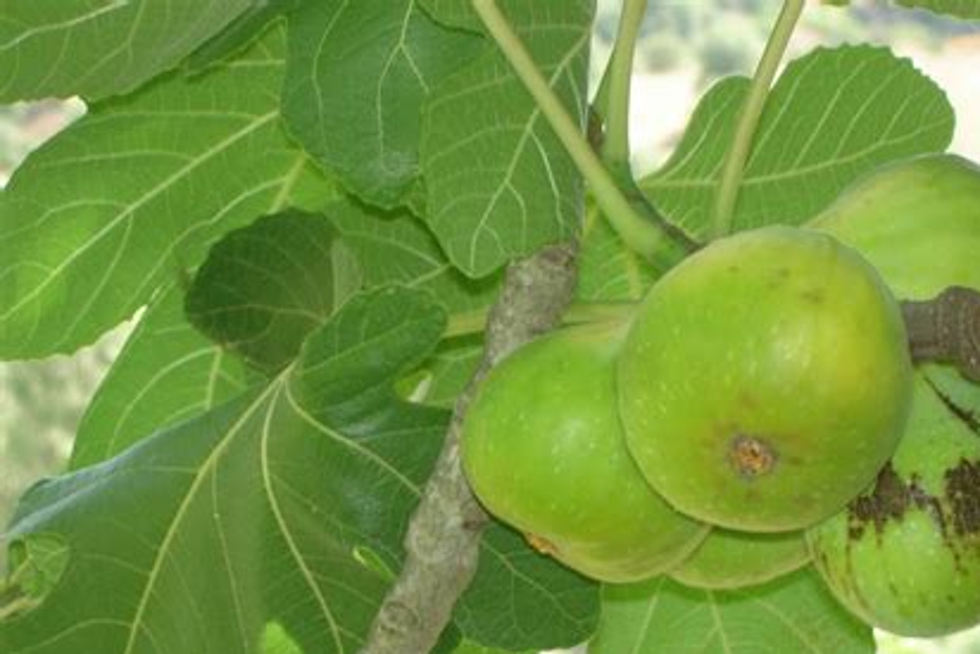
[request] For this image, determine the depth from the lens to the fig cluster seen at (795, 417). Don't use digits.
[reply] forty-nine centimetres
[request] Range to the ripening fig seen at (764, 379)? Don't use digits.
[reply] forty-nine centimetres
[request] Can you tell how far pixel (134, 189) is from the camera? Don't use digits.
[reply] seventy centimetres
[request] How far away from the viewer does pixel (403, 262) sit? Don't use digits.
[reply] sixty-nine centimetres
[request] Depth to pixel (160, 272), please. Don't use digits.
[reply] seventy centimetres
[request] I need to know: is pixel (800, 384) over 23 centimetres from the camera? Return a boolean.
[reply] true
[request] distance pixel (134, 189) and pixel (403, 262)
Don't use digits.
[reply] six centimetres
